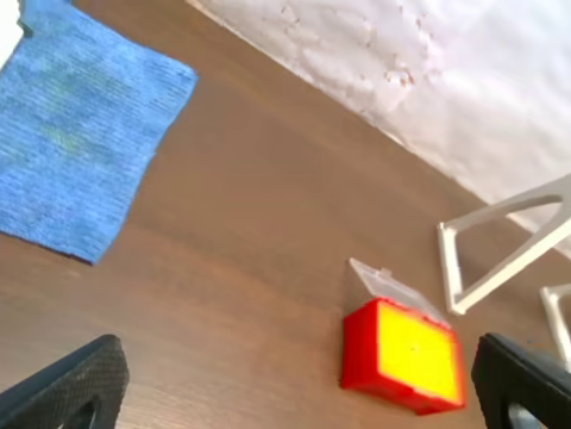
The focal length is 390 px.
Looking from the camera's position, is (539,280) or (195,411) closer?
(195,411)

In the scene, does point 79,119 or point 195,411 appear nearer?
point 195,411

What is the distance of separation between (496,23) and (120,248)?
0.623 m

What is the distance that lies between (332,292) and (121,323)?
0.239m

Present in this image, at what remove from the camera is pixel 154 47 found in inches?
20.86

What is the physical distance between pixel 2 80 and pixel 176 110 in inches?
6.95

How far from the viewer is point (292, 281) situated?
0.440 metres

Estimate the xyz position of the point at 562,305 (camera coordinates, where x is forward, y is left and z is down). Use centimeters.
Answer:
(76.5, -55.9, 18.4)

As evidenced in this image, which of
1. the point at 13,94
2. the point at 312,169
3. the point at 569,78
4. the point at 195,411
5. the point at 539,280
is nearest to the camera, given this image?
the point at 195,411

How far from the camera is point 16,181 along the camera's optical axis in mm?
336

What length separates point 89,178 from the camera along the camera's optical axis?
0.375 meters

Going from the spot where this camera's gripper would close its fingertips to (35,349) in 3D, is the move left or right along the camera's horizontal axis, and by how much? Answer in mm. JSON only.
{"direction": "left", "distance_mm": 184}

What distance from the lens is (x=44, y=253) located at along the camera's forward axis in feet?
1.050

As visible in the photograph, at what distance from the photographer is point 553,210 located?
2.662 ft

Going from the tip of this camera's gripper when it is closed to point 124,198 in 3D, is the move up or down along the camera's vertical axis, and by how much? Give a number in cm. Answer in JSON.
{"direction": "up", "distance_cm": 5.2}

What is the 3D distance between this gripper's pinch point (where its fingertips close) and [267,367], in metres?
0.294

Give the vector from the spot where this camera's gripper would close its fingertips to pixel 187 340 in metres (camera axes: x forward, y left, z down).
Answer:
(0.247, 0.088, 0.075)

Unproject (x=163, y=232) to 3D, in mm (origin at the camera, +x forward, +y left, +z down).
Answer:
(388, 122, 18)

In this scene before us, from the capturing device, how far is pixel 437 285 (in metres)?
0.580

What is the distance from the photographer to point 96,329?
310 mm

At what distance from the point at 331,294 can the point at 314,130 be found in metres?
0.286

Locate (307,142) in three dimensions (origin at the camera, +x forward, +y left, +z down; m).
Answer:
(0.599, -0.034, -0.111)

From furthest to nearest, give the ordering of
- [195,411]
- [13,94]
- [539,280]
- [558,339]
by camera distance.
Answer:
[539,280]
[558,339]
[13,94]
[195,411]

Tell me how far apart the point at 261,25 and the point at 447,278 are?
50.5 cm

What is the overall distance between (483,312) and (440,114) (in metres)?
0.355

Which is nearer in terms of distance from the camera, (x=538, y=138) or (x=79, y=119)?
(x=79, y=119)

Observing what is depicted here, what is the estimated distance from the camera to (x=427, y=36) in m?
0.614
